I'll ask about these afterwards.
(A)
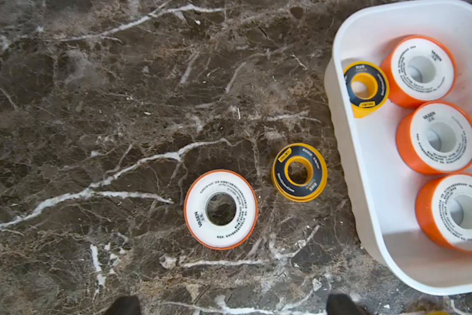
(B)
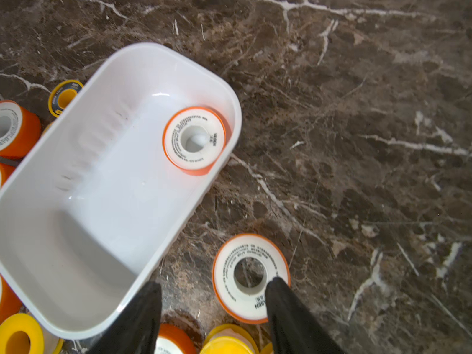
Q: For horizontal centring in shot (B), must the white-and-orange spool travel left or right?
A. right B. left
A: A. right
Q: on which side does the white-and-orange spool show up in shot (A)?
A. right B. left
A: A. right
